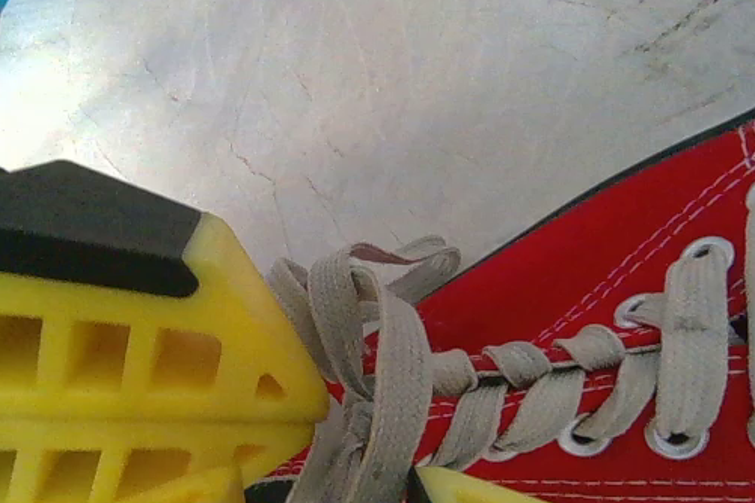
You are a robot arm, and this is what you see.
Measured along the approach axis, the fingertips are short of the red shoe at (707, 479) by 9 mm.
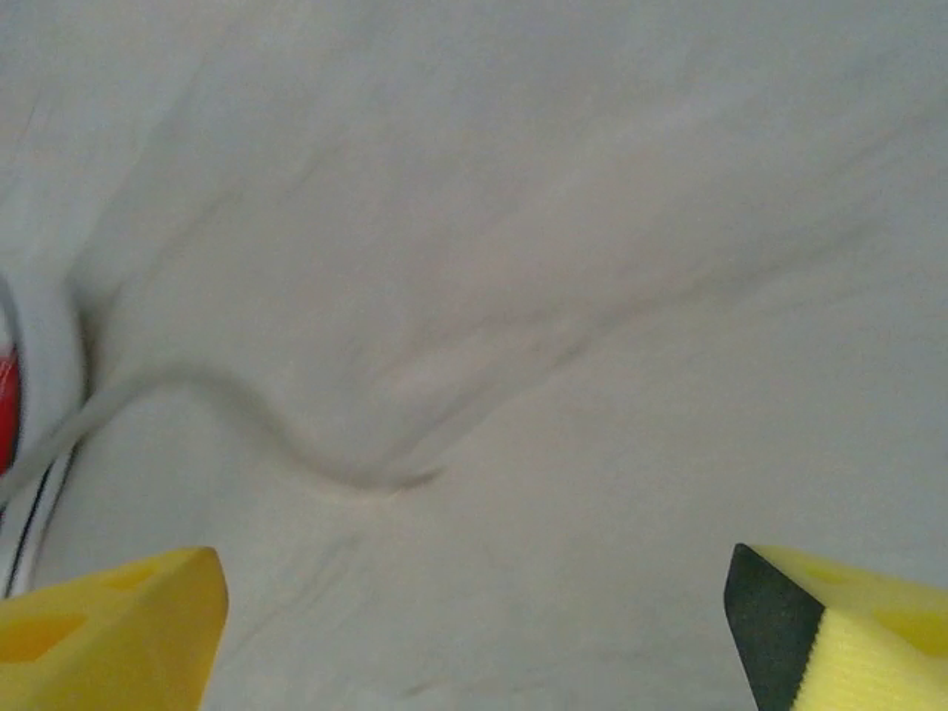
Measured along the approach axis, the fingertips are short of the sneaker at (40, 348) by 174 mm.
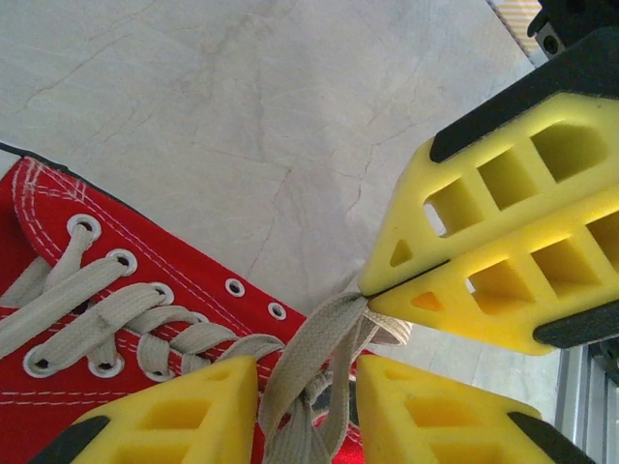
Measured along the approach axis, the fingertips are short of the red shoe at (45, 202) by 38 mm.
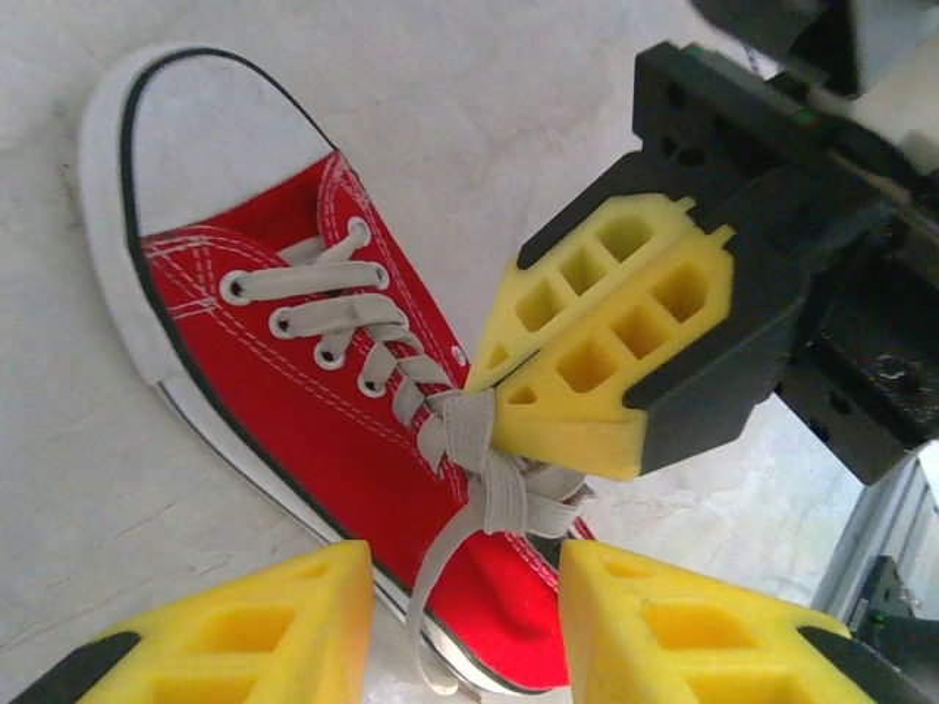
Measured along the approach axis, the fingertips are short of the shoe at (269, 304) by 87 mm.
